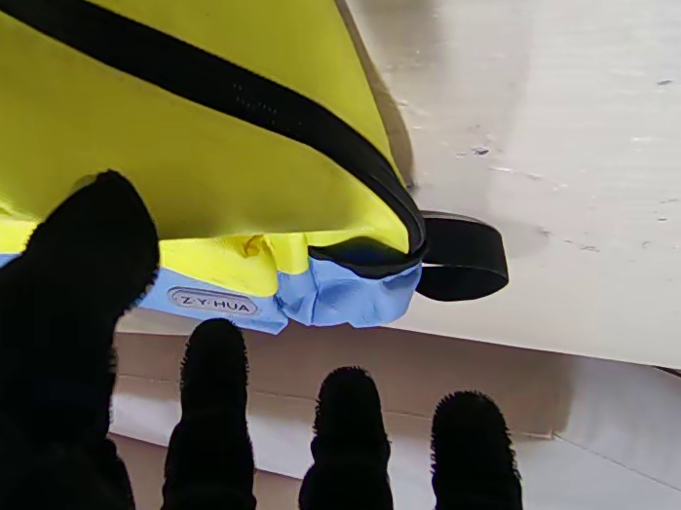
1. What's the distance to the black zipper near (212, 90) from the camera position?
From the viewpoint of this photo, the black zipper near (212, 90) is 12.2 centimeters away.
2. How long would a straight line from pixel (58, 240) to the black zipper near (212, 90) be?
The 3D distance between pixel (58, 240) and the black zipper near (212, 90) comes to 6.1 centimeters.
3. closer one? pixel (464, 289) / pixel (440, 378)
Between pixel (464, 289) and pixel (440, 378), the one that comes first in depth is pixel (464, 289).
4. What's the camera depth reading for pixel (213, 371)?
Pixel (213, 371) appears at a camera distance of 13.8 centimeters.
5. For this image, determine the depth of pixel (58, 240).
From the viewpoint of this photo, pixel (58, 240) is 7.6 centimeters away.
